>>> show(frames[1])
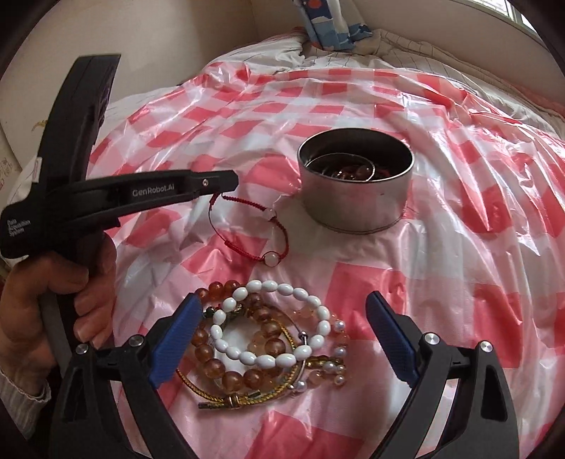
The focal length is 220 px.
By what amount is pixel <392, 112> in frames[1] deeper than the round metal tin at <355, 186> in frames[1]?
13.3 cm

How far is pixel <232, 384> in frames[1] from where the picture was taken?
9.1 cm

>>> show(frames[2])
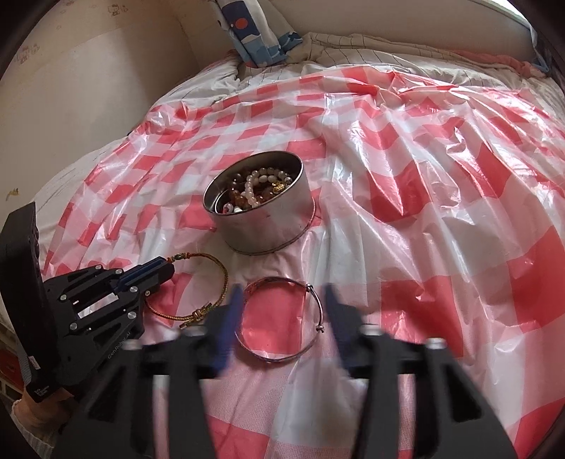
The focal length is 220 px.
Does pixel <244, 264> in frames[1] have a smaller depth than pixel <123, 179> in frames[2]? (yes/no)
yes

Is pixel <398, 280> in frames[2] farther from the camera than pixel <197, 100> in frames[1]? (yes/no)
no

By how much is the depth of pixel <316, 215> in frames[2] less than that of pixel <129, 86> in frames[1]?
31.0 cm

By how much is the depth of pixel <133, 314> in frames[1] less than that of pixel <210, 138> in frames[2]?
29.2 cm

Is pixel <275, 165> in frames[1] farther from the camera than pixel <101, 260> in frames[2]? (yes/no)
no

